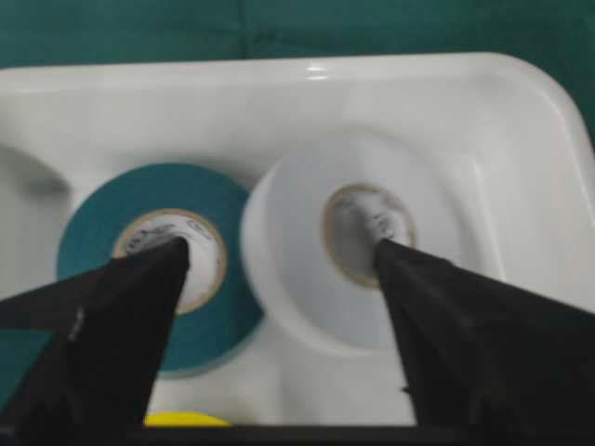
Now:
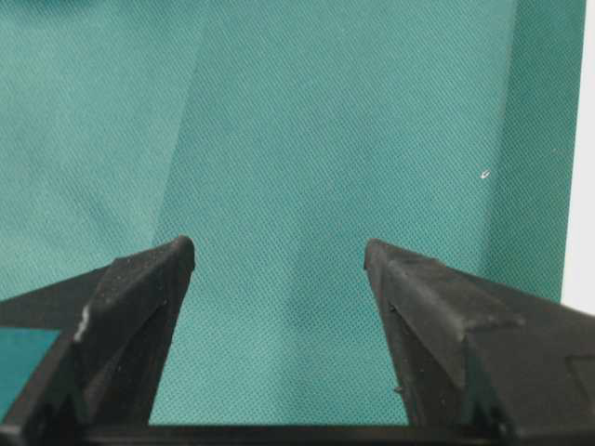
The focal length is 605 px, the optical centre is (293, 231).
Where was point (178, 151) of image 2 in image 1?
out of view
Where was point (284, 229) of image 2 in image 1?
out of view
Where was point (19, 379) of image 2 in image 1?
on the gripper
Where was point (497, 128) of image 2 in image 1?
out of view
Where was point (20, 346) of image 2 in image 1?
on the gripper
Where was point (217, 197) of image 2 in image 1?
out of view
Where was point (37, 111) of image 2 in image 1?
out of view
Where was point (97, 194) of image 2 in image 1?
out of view
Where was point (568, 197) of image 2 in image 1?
out of view
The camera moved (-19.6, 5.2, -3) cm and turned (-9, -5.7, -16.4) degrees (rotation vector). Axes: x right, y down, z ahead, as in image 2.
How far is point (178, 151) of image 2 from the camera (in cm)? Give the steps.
In image 1: out of view, so can't triangulate
Depth ≈ 22.8 cm
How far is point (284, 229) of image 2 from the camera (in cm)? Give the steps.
In image 1: out of view, so can't triangulate
Depth ≈ 22.6 cm
